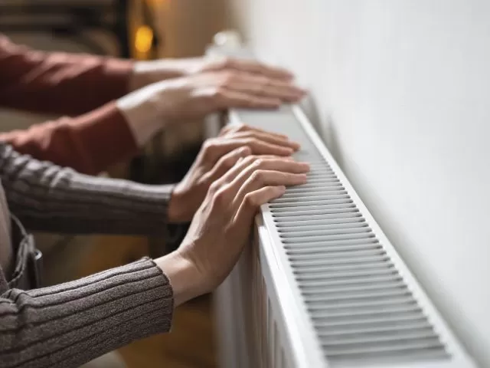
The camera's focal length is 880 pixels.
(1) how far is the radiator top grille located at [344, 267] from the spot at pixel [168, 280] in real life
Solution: 151 mm
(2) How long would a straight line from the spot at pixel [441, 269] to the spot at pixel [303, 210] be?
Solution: 124 mm
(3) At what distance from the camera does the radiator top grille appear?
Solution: 665 mm
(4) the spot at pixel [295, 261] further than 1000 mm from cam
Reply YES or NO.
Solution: NO
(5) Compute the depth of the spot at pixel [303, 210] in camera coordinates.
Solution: 724 mm
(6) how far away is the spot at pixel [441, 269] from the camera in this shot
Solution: 666 mm
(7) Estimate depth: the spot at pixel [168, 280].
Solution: 724 mm
